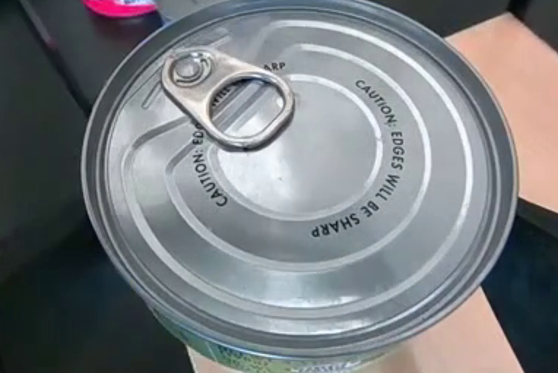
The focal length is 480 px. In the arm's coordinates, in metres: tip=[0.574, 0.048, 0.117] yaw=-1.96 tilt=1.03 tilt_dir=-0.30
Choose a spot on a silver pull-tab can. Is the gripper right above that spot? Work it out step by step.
Silver pull-tab can: at (300, 174)
Where the gripper would land: (294, 202)
Error right in the picture ≈ 0.002 m
Error up in the picture ≈ -0.007 m, after correcting for the viewing angle (in raw pixels, the point is above the landing spot)
Picture right, in the arm's axes = (cos(yaw), sin(yaw)) = (cos(-1.96), sin(-1.96)) = (-0.379, -0.925)
Picture up, in the arm's axes = (-sin(yaw), cos(yaw)) = (0.925, -0.379)
Move = error right · picture right + error up · picture up = 0.002 · (-0.379, -0.925) + (-0.007) · (0.925, -0.379) = (-0.007, 0.001) m
Target = tip + move = (0.574, 0.048) + (-0.007, 0.001) = (0.567, 0.049) m
Distance to move = √((-0.007)² + 0.001²) = 0.007 m
Lined up (within 0.02 m)? 0.007 < 0.02, so yes
